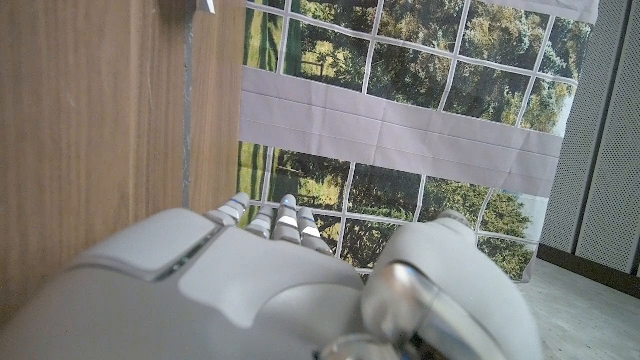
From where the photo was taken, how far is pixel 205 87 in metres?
0.294

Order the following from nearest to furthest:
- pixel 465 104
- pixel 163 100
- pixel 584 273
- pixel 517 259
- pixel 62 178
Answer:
pixel 62 178, pixel 163 100, pixel 465 104, pixel 517 259, pixel 584 273

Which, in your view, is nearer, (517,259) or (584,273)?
(517,259)

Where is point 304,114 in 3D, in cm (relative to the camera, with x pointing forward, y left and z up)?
(51.7, 4.6, 15.7)

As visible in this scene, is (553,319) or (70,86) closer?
(70,86)

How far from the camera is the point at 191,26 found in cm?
24.2

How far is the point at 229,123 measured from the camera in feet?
1.383

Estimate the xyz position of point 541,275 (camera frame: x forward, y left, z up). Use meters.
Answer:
(1.029, -1.004, -0.376)

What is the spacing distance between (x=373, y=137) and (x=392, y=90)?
0.369 ft

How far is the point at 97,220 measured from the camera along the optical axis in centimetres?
14.2

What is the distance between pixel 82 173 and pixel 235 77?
362mm

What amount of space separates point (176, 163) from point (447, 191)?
61.4 centimetres

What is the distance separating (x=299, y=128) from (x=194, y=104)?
27.3cm

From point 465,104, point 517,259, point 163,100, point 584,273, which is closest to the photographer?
point 163,100

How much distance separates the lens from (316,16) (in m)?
0.493

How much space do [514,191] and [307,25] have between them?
664 millimetres

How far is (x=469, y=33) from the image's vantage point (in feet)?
1.698

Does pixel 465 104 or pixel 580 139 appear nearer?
pixel 465 104

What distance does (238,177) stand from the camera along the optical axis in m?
0.513

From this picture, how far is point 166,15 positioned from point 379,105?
44.3 cm

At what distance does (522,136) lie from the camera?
0.569m

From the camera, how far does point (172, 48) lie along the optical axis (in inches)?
8.25

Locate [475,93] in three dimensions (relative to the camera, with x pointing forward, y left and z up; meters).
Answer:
(0.543, -0.369, 0.212)
